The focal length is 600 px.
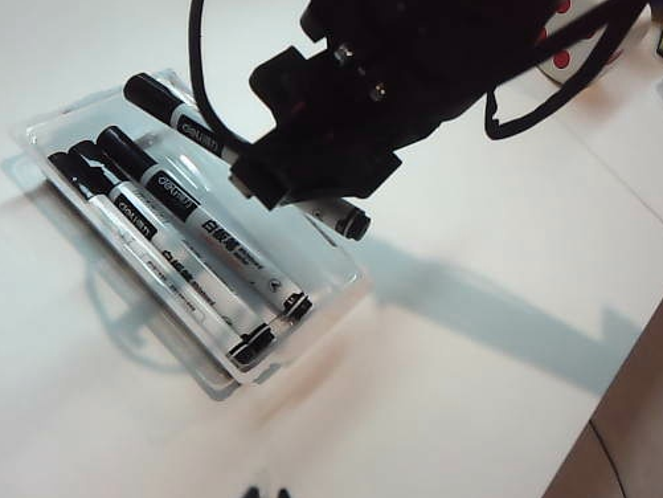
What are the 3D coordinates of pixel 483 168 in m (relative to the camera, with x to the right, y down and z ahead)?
(0.119, -0.062, 0.475)

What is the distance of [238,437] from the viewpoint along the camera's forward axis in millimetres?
283

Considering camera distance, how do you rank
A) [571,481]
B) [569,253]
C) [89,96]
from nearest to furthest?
[89,96], [569,253], [571,481]

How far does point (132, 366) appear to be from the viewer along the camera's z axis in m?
0.281

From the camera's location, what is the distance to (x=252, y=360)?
11.45 inches

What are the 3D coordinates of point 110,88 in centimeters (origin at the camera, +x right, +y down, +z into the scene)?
(-13.4, -9.7, 36.8)

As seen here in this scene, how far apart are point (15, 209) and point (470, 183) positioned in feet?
1.012

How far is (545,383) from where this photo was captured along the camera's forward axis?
379 millimetres

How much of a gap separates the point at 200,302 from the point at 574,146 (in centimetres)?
39.4

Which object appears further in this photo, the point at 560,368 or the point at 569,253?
the point at 569,253

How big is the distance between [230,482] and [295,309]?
9.3cm

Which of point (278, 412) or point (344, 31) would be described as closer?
point (344, 31)

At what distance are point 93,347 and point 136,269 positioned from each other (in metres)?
0.043

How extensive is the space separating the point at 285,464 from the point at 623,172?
1.410ft

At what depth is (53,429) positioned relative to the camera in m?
0.253

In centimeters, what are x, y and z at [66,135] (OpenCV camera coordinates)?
(-13.8, -5.9, 31.6)

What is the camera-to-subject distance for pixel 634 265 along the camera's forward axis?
48.4 centimetres

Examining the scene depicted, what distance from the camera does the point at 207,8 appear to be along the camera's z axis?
1.454 feet

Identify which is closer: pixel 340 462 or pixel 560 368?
pixel 340 462

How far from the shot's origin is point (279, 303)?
316 millimetres

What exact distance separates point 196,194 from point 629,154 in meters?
0.431

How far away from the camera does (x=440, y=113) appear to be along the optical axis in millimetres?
207

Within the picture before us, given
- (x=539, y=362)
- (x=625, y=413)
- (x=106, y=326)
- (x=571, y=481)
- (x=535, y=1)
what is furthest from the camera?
(x=625, y=413)
